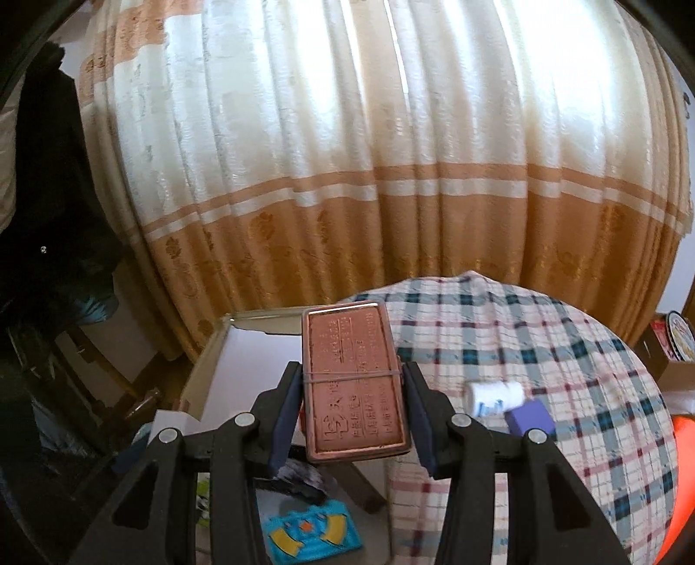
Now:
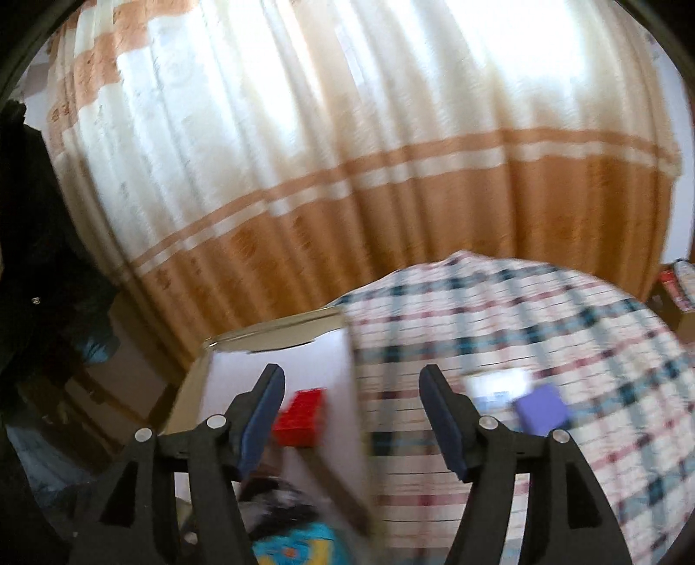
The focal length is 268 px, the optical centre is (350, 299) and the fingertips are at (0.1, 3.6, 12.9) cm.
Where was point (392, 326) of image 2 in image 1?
[403, 329]
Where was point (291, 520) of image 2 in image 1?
[307, 496]
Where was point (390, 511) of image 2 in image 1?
[394, 495]
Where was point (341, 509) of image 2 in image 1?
[355, 488]
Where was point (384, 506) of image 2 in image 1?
[390, 490]
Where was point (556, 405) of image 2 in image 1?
[542, 420]
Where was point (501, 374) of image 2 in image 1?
[498, 386]
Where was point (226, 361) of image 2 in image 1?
[242, 339]
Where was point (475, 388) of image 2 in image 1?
[475, 395]
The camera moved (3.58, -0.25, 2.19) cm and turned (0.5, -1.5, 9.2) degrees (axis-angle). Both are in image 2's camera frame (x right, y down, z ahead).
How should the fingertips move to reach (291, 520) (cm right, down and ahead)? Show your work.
Same point in image 1: (307, 496)
Lens distortion: too large to triangulate
Depth ≈ 13.4 cm
Right of the camera ≈ -4.1 cm
Down from the camera ≈ 15.2 cm
Offset = (right, down, depth) - fingertips = (-4.1, 15.2, 13.4) - (0.1, 3.6, 12.9) = (-4.2, 11.6, 0.5) cm
Between the fingers? no
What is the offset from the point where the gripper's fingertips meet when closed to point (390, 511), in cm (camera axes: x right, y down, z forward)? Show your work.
Same point in image 1: (394, 495)
Lens distortion: too large to triangulate
Depth ≈ 15.4 cm
Right of the camera ≈ 3.1 cm
Down from the camera ≈ 16.1 cm
Offset = (right, down, depth) - fingertips = (3.1, 16.1, 15.4) - (0.1, 3.6, 12.9) = (3.0, 12.5, 2.5) cm
Between the fingers? no
